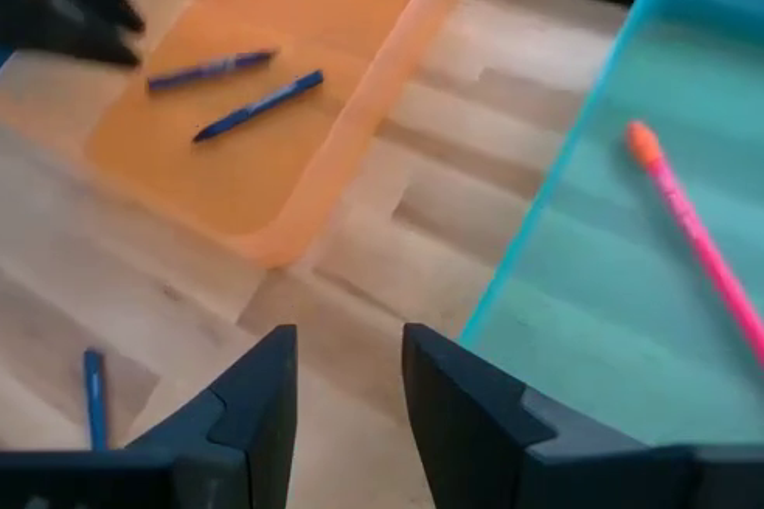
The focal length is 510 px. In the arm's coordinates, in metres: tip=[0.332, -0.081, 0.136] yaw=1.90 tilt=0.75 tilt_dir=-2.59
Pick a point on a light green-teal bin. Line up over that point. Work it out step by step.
Light green-teal bin: pixel (576, 289)
Where the gripper would land: (393, 403)
Offset right in the image ≈ 0.093 m
Offset up in the image ≈ 0.053 m
Image right, in the arm's axes = (cos(yaw), sin(yaw)) = (cos(1.90), sin(1.90)) = (-0.323, 0.946)
Image up, in the arm's axes = (-sin(yaw), cos(yaw)) = (-0.946, -0.323)
Move = offset right × image right + offset up × image up = 0.093 × (-0.323, 0.946) + 0.053 × (-0.946, -0.323) = (-0.080, 0.071) m
Goal = tip + move = (0.332, -0.081) + (-0.080, 0.071) = (0.252, -0.010) m
Distance to move = √((-0.080)² + 0.071²) = 0.107 m
Lined up before moving (within 0.02 m)? 0.107 ≥ 0.02, so no
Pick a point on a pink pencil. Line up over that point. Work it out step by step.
Pink pencil: pixel (710, 266)
Where the gripper would land: (393, 403)
Offset right in the image ≈ 0.154 m
Offset up in the image ≈ 0.061 m
Image right, in the arm's axes = (cos(yaw), sin(yaw)) = (cos(1.90), sin(1.90)) = (-0.323, 0.946)
Image up, in the arm's axes = (-sin(yaw), cos(yaw)) = (-0.946, -0.323)
Move = offset right × image right + offset up × image up = 0.154 × (-0.323, 0.946) + 0.061 × (-0.946, -0.323) = (-0.107, 0.126) m
Goal = tip + move = (0.332, -0.081) + (-0.107, 0.126) = (0.225, 0.045) m
Distance to move = √((-0.107)² + 0.126²) = 0.165 m
Lined up before moving (within 0.02 m)? 0.165 ≥ 0.02, so no
